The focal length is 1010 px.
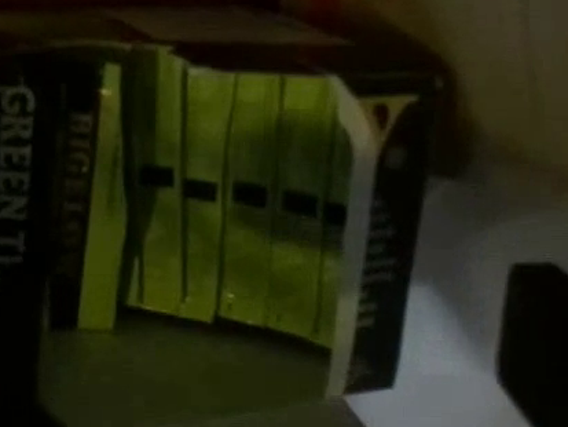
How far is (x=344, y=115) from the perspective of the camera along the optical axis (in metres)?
0.20

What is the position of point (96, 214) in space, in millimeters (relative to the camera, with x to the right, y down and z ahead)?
(-39, 0, 209)

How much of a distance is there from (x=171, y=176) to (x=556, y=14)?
0.08 metres

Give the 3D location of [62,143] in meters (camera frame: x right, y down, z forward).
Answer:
(-0.045, -0.014, 0.200)

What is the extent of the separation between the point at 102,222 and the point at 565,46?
0.310ft

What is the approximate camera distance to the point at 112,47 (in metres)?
0.20

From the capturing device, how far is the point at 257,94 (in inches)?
7.96

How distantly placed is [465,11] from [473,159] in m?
0.03

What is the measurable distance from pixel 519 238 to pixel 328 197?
3.8 centimetres

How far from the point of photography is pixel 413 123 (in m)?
0.20

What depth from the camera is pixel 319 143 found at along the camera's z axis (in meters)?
0.20

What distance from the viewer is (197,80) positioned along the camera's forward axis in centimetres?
20.3

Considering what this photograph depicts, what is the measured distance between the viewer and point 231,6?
10.28 inches

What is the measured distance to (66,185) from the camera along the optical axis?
20.4 cm

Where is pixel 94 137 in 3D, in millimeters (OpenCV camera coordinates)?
(-39, -16, 202)

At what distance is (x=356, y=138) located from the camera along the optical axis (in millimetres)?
200

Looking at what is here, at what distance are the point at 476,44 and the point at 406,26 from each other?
0.02 meters
